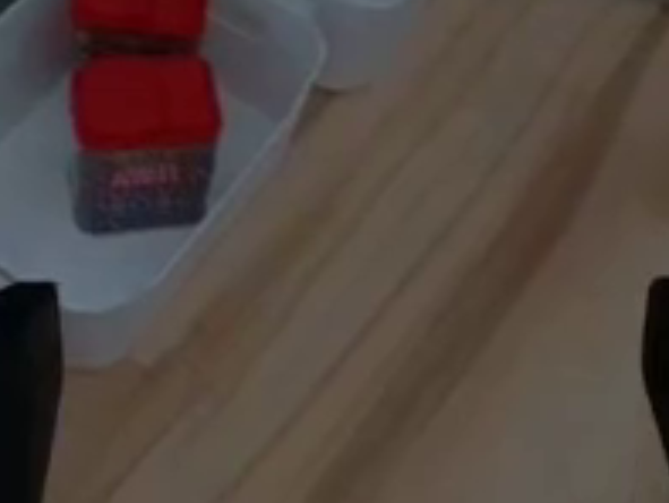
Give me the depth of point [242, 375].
53 cm from the camera.
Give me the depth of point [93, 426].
50 cm from the camera.
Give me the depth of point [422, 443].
53 cm from the camera.
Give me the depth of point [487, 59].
66 cm from the camera.
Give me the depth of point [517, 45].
67 cm from the camera.
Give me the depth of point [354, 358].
54 cm from the camera.
